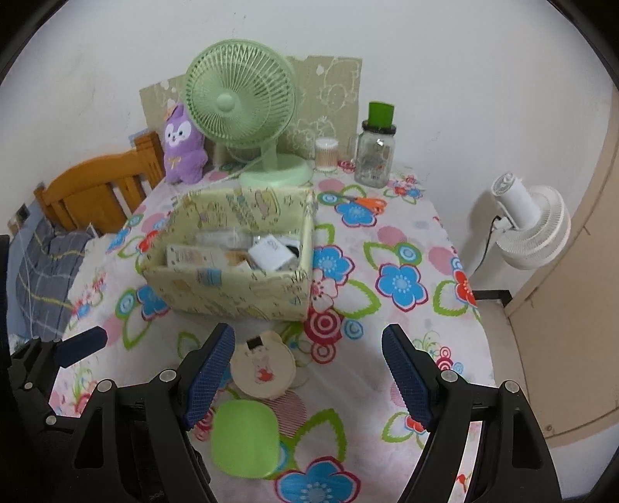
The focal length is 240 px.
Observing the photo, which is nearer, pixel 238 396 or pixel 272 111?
pixel 238 396

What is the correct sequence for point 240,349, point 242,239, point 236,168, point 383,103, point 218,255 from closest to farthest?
point 240,349
point 218,255
point 242,239
point 383,103
point 236,168

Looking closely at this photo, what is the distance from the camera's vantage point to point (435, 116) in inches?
18.29

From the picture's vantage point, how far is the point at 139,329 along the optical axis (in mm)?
279

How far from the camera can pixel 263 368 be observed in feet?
0.802

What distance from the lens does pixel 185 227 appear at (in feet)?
1.042

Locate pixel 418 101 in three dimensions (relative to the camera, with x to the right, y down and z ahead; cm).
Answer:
(27.5, -40.7, 44.4)

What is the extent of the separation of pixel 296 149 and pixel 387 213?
0.314 m

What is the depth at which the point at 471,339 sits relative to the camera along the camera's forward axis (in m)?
0.260

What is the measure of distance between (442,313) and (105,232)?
120.7 cm

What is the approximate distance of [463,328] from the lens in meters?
0.272

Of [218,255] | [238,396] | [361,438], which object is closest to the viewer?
[361,438]

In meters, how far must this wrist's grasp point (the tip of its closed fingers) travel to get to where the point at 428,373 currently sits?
0.071

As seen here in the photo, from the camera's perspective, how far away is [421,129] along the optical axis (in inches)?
19.74

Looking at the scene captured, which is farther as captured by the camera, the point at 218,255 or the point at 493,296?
the point at 493,296

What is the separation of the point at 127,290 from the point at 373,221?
1.504 ft

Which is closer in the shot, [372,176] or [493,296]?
[372,176]

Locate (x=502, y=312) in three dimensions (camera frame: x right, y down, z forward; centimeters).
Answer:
(114.8, 27.9, 103.5)

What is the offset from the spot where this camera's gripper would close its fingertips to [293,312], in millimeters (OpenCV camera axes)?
(-17, 16, 136)

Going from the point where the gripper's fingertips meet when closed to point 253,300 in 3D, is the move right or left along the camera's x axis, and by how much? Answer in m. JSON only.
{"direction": "left", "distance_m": 0.059}

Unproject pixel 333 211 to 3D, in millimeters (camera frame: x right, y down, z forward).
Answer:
(48, -99, 436)

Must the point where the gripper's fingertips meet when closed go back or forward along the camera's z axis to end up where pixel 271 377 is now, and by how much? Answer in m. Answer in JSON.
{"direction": "forward", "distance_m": 0.108}

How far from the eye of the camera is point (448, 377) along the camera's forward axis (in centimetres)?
6.8

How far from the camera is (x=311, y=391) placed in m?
0.236

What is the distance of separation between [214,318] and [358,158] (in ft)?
1.364

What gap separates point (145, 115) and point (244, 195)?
52.7 centimetres
